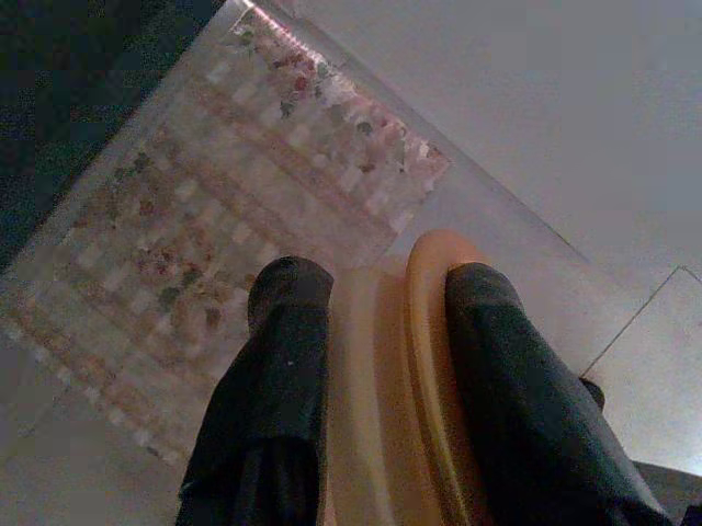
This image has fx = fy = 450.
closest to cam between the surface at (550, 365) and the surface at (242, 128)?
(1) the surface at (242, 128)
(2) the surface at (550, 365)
2
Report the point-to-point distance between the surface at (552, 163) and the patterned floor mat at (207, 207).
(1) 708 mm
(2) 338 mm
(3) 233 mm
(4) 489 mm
4
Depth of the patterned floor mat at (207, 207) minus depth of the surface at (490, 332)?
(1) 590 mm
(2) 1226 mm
1
